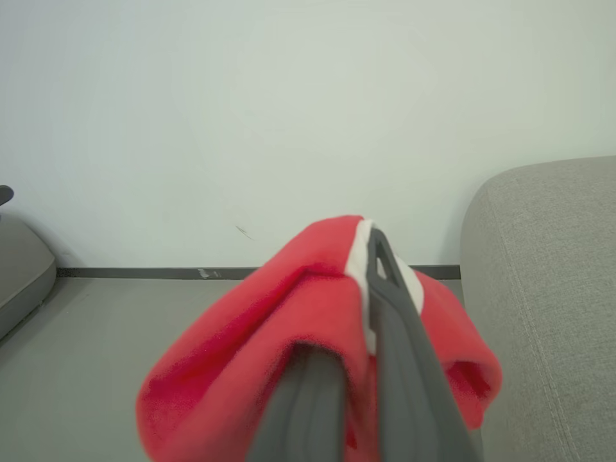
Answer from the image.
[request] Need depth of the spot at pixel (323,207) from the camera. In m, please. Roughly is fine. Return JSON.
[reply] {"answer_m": 0.72}
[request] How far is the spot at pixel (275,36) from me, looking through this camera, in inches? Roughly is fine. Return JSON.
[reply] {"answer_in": 21}
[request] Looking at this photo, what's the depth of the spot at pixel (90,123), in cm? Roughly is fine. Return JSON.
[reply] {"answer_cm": 78}
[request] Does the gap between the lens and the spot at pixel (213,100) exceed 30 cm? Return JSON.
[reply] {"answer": true}
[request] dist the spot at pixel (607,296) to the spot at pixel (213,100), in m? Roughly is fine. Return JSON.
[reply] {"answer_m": 0.67}
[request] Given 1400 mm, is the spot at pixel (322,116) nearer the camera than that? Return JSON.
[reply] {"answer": true}
